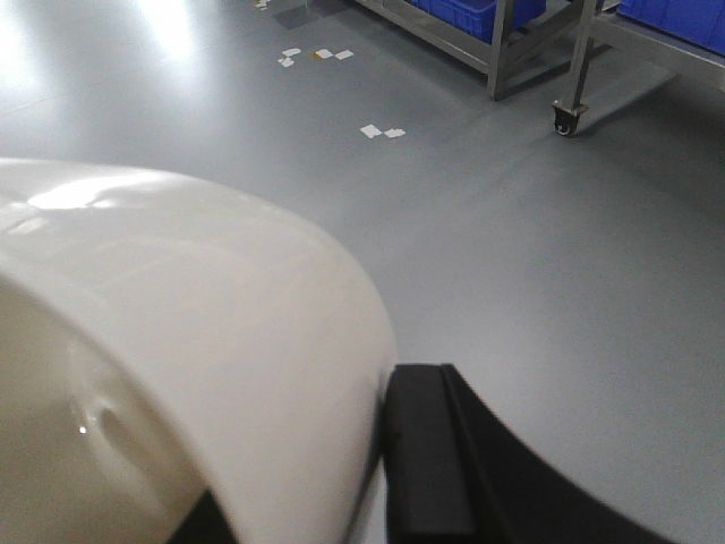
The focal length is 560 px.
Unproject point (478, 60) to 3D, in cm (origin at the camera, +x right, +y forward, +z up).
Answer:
(38.9, 185.2, 63.3)

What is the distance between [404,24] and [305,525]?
219.3cm

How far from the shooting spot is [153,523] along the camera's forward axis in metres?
0.17

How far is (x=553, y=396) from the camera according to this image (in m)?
1.14

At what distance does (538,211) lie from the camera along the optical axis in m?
1.50

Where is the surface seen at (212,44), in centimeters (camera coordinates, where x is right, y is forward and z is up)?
(-61.0, 231.0, 85.3)

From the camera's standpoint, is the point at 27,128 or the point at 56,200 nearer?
the point at 56,200

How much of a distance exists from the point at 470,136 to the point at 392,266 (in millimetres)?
594

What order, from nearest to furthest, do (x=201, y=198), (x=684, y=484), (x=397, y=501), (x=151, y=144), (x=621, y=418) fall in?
(x=397, y=501) → (x=201, y=198) → (x=684, y=484) → (x=621, y=418) → (x=151, y=144)

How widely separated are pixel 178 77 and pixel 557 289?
1.61m

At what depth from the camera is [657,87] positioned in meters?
1.85

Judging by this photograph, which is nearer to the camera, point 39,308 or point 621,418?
point 39,308

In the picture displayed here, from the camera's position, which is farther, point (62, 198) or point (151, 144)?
point (151, 144)

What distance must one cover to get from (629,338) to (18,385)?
4.142 ft

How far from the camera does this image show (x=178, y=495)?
0.17m

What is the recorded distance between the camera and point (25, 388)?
0.17 metres

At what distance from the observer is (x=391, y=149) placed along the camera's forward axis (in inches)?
68.65

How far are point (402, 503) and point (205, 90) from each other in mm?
2161

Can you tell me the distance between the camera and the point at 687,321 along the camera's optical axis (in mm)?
1233

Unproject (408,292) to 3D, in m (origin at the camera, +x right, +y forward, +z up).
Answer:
(0.115, 1.348, -0.100)

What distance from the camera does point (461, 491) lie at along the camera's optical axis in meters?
0.09

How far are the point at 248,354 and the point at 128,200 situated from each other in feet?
0.14

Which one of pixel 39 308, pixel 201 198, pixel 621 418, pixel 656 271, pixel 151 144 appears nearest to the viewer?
pixel 201 198
